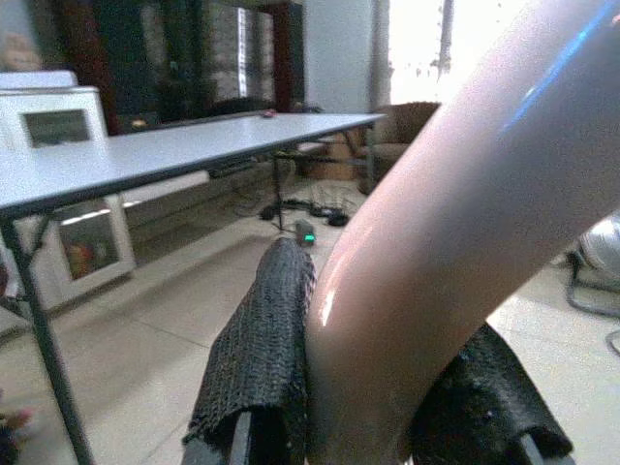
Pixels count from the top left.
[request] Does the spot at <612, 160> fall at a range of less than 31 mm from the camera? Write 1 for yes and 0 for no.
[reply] 0
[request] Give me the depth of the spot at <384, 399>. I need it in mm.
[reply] 61 mm
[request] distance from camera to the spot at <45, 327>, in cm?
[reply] 69.8 cm
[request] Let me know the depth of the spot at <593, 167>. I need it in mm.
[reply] 62 mm
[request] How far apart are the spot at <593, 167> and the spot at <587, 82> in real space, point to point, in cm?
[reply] 1.3 cm
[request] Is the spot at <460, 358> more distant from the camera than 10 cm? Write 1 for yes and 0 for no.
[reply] 0
